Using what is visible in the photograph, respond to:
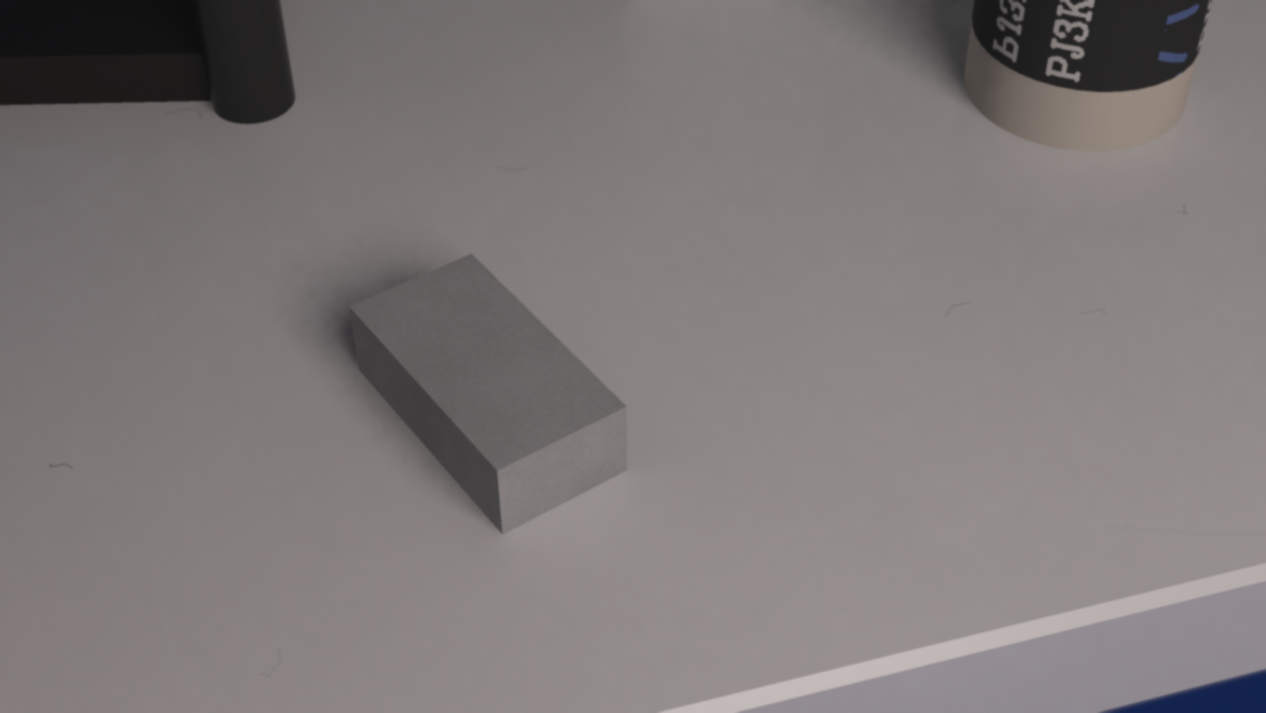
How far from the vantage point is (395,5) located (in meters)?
0.418

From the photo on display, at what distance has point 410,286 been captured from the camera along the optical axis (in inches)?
12.55

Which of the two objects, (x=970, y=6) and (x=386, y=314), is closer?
(x=386, y=314)

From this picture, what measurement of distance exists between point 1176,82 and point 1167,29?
17 millimetres

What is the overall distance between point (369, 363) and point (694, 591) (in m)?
0.075

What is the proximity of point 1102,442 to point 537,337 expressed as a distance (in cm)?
10.1

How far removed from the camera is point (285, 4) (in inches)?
16.46

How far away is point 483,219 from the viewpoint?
0.358m

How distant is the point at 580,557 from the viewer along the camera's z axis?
292mm

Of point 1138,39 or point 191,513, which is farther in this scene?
point 1138,39

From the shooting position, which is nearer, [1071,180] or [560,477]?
[560,477]

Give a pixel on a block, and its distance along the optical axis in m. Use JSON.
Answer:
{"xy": [490, 392], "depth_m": 0.298}

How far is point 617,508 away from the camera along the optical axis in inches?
11.79

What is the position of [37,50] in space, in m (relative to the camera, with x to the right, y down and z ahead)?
(-0.128, -0.066, 0.382)

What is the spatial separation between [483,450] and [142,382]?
0.245 feet

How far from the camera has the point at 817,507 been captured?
0.300 metres

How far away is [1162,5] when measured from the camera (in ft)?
1.152

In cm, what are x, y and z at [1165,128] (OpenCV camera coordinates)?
(11.3, -4.8, 37.7)
